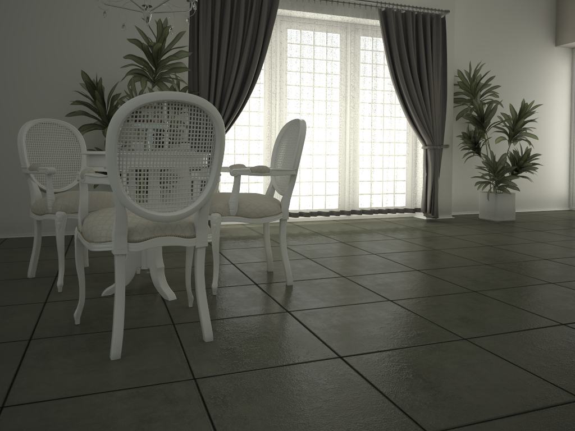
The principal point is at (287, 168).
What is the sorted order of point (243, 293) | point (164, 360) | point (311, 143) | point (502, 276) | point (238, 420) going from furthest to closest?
1. point (311, 143)
2. point (502, 276)
3. point (243, 293)
4. point (164, 360)
5. point (238, 420)

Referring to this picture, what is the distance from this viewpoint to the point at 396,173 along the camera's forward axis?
243 inches

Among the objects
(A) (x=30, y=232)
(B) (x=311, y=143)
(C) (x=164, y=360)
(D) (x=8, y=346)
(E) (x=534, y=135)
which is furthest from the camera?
(E) (x=534, y=135)

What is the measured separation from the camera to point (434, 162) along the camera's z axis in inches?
239

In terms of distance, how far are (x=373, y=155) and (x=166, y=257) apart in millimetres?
3043

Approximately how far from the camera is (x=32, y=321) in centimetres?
240

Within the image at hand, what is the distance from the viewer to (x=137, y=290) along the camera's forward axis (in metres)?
2.97

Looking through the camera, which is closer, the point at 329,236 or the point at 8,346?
the point at 8,346

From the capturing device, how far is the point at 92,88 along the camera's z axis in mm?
4591

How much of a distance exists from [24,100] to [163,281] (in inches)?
119

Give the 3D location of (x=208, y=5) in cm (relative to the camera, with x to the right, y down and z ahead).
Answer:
(-82, -171, 518)

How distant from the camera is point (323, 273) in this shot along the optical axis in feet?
11.3

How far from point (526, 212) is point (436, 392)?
630cm

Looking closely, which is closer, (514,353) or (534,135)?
(514,353)

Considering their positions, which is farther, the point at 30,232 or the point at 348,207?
the point at 348,207

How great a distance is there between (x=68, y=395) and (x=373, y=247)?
10.3 feet

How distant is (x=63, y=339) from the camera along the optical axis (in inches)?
85.4

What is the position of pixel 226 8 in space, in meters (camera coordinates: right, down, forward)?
(-0.64, -1.69, 5.23)

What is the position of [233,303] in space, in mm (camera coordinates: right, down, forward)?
(-296, 740, 2711)

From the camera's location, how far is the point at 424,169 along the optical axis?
6175mm

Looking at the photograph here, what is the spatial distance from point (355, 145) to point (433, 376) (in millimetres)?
4376

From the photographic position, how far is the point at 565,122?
7653mm

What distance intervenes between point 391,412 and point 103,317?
5.02ft
